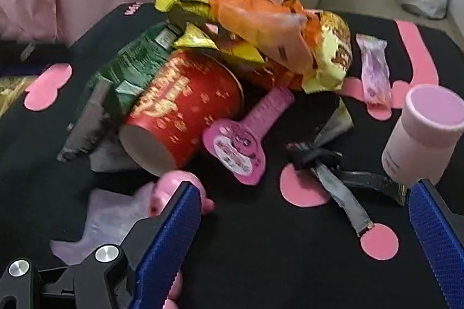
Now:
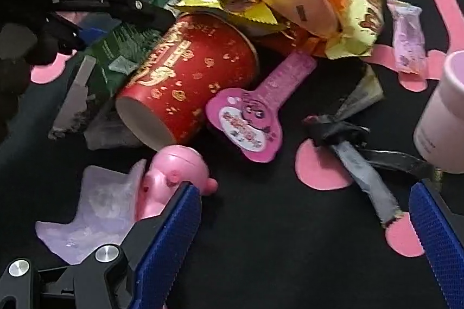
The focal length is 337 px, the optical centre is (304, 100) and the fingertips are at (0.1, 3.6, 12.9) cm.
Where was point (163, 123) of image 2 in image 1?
[167, 149]
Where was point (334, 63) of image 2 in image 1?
[310, 96]
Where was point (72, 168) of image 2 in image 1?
[79, 191]
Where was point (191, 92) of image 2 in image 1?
[190, 124]
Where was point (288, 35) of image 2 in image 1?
[269, 71]
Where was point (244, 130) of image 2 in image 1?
[234, 157]
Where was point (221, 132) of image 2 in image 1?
[215, 158]
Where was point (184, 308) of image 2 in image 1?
out of view
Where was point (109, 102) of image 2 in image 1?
[115, 131]
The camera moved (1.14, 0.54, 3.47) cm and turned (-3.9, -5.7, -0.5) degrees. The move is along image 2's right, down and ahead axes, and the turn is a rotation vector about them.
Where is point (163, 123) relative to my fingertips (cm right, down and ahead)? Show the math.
In image 1: (167, 149)
Lens distortion: significant, but it mostly cancels in the depth
With the camera's turn undone = (167, 149) rotated by (3.9, 5.7, 0.5) degrees = (205, 123)
Disparity in x = 205 − 163 = 42 px
Pixels from centre = 205 − 304 = -99 px
Depth = (focal length × move right − pixels from centre × move ahead) ÷ disparity = (337 × 1.14 − (-99) × 3.47) ÷ 42 = (384.18 − (-343.53)) ÷ 42 = 727.71 ÷ 42 = 17.3 cm
Right of the camera ≈ -7.8 cm
Down from the camera ≈ 1.3 cm
Offset = (right, down, depth) − fingertips = (-7.8, 1.3, 17.3) − (0.1, 3.6, 12.9) = (-7.9, -2.3, 4.4) cm
Between the fingers? no
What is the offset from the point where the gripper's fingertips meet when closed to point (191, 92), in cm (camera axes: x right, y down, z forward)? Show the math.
In image 1: (190, 124)
Lens distortion: small
With the camera's turn undone = (190, 124) rotated by (3.9, 5.7, 0.5) degrees = (226, 100)
Disparity in x = 226 − 191 = 35 px
Pixels from centre = 226 − 304 = -78 px
Depth = (focal length × move right − pixels from centre × move ahead) ÷ disparity = (337 × 1.14 − (-78) × 3.47) ÷ 35 = (384.18 − (-270.66)) ÷ 35 = 654.84 ÷ 35 = 18.7 cm
Right of the camera ≈ -6.6 cm
Down from the camera ≈ -0.4 cm
Offset = (right, down, depth) − fingertips = (-6.6, -0.4, 18.7) − (0.1, 3.6, 12.9) = (-6.7, -4.0, 5.8) cm
Between the fingers? no
